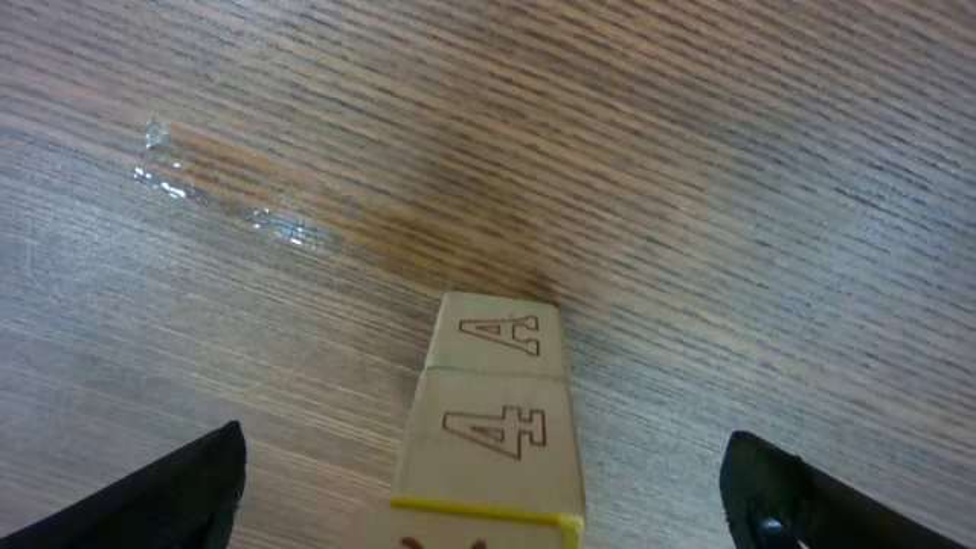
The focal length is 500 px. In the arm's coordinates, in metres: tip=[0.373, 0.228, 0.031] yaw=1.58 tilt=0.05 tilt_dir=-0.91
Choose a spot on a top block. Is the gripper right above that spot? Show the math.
Top block: pixel (496, 333)
Where the gripper would land: (489, 337)
Gap right in the image ~ 0.002 m
Gap up in the image ~ 0.012 m
Image right, in the arm's axes = (cos(yaw), sin(yaw)) = (cos(1.58), sin(1.58)) = (-0.009, 1.000)
Image up, in the arm's axes = (-sin(yaw), cos(yaw)) = (-1.000, -0.009)
Move = gap right * image right + gap up * image up = 0.002 * (-0.009, 1.000) + 0.012 * (-1.000, -0.009) = (-0.012, 0.002) m
New position = tip + move = (0.373, 0.228) + (-0.012, 0.002) = (0.361, 0.230) m
Length of the move = sqrt((-0.012)**2 + 0.002**2) = 0.012 m
Lined up (within 0.02 m)? 0.012 < 0.02, so yes
